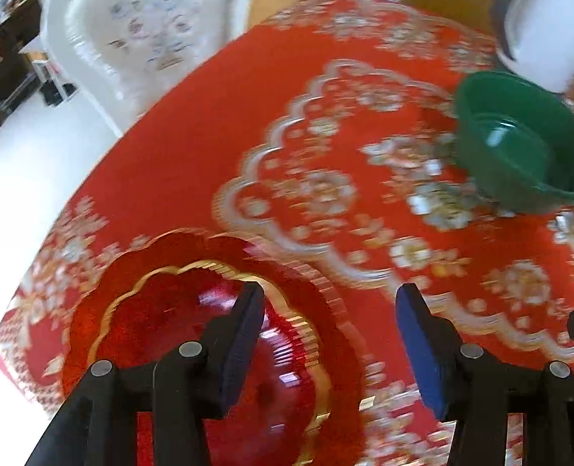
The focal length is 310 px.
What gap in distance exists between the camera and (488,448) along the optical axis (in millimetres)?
42

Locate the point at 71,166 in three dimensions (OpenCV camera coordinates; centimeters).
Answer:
(-118.7, -33.5, 138.5)

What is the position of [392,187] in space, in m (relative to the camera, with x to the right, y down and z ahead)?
(0.091, -0.039, 0.259)

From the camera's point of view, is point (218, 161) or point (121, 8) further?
point (121, 8)

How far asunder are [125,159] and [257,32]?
0.286m

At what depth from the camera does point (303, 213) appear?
0.833ft

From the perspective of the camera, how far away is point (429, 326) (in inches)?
3.35

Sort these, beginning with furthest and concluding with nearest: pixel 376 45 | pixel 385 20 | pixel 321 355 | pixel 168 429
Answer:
pixel 385 20
pixel 376 45
pixel 321 355
pixel 168 429

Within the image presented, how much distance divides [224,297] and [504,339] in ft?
0.690

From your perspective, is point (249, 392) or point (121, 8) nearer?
point (249, 392)

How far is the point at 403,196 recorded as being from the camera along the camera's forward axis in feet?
0.833

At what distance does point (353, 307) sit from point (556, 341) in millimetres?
179

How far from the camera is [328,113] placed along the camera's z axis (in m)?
0.309

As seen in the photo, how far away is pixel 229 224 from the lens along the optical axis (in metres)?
0.255

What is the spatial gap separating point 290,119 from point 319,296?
0.203 meters

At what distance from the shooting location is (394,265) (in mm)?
226

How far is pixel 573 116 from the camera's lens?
215mm

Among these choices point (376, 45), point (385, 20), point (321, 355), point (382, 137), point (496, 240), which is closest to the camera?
point (321, 355)

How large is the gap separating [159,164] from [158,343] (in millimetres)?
176

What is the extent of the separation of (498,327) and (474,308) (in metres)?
0.026

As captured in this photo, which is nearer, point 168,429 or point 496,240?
point 168,429

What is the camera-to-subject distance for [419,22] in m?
0.423

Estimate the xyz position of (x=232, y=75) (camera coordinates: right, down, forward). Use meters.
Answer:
(-0.074, -0.198, 0.360)
